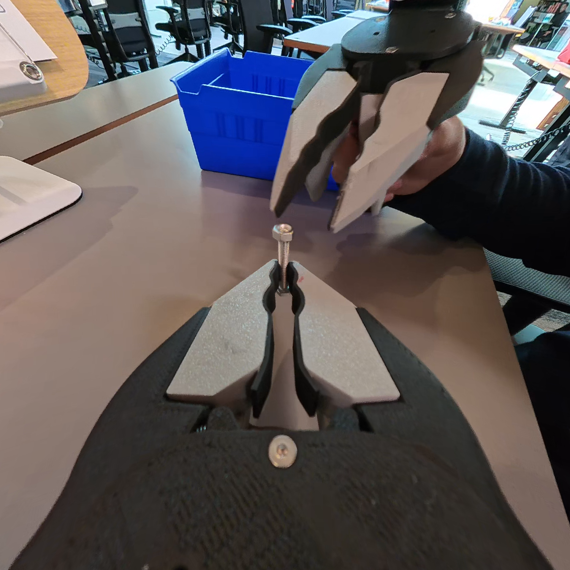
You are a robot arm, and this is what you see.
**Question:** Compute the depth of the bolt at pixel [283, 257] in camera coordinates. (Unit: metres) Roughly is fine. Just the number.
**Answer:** 0.13

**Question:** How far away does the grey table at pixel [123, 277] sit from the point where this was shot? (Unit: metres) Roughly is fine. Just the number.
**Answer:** 0.22

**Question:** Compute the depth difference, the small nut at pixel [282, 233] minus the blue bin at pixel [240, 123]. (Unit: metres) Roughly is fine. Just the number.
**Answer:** -0.17

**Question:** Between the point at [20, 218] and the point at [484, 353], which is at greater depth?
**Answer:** point at [20, 218]

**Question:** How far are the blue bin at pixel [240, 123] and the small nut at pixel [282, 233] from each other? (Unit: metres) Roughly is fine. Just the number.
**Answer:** 0.24

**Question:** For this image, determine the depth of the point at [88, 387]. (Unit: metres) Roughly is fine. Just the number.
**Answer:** 0.16

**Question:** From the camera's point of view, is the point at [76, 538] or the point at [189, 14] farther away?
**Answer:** point at [189, 14]

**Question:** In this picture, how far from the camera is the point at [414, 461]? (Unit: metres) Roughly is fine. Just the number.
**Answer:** 0.05

